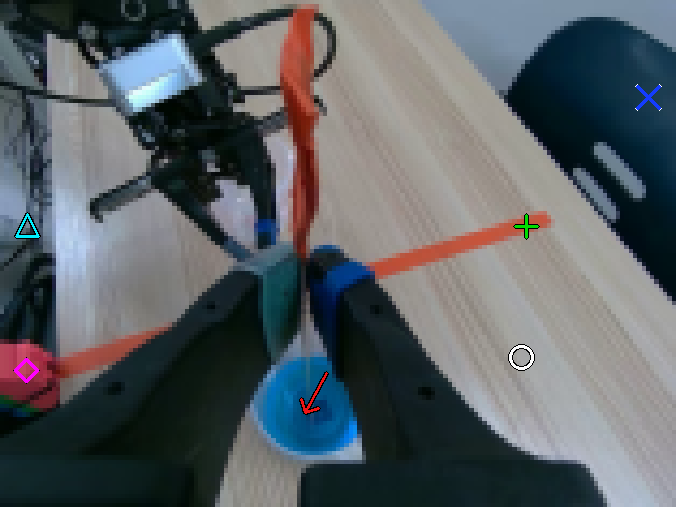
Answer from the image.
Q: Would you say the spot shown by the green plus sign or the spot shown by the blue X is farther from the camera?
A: the spot shown by the blue X
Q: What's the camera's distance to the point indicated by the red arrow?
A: 34.3 cm
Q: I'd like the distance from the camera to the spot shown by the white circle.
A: 40.4 cm
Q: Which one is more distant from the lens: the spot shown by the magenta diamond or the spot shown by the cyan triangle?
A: the spot shown by the cyan triangle
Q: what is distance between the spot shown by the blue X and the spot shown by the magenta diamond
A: 78.5 cm
